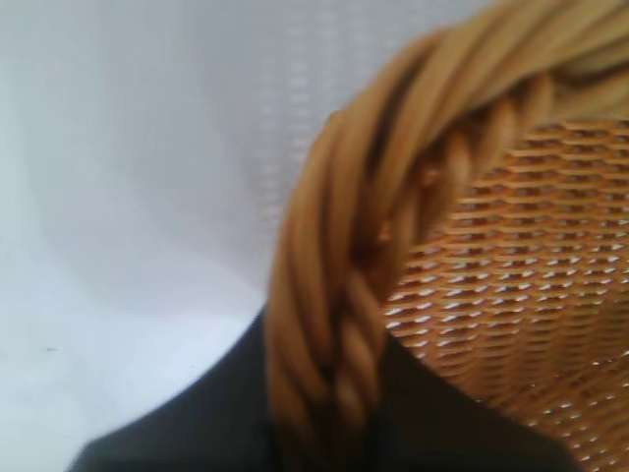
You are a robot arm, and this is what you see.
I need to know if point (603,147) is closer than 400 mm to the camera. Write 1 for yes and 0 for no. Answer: 1
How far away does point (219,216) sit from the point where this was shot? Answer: Around 190 mm.
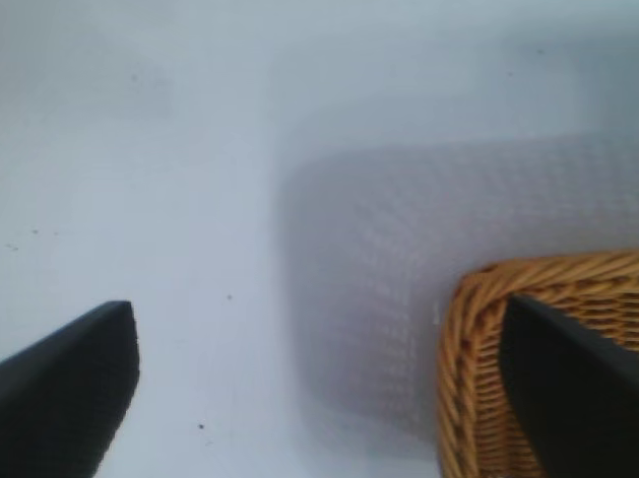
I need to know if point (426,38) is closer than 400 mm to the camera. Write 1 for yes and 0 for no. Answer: 1
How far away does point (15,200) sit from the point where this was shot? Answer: Around 254 mm.
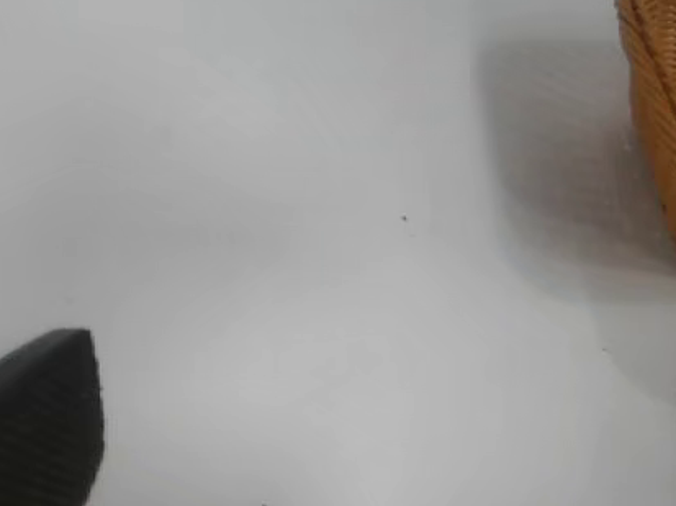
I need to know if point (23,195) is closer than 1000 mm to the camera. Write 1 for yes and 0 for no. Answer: 1
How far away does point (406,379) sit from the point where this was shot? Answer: Around 396 mm.
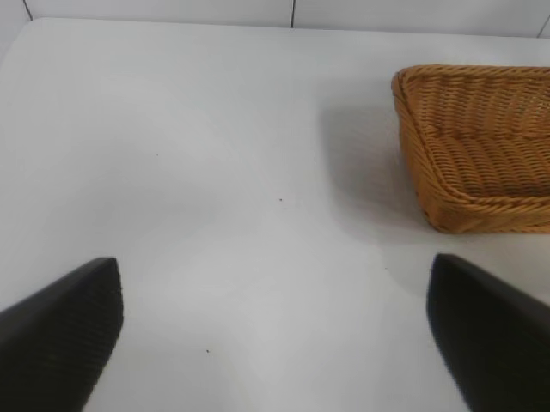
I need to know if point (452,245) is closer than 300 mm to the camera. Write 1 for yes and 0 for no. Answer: 0
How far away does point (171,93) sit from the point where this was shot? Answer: Around 555 mm.
